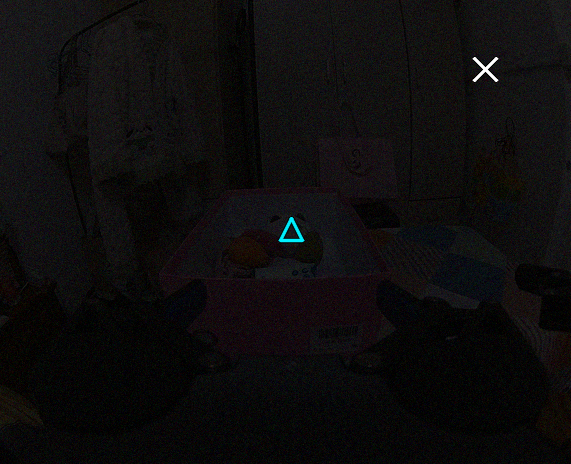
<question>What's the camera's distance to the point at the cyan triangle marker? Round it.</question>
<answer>about 0.42 m</answer>
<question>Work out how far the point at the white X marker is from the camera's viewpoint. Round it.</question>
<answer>about 0.85 m</answer>
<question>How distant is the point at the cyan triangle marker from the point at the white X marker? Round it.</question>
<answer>about 1.26 m</answer>
